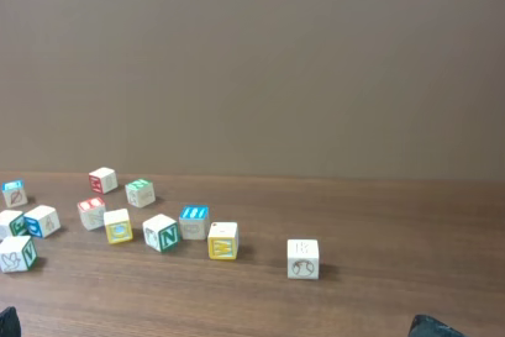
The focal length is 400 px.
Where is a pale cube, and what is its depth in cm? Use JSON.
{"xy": [304, 248], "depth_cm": 39.8}
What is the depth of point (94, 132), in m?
0.694
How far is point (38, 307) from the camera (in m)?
0.395
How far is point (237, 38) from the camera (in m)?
0.568
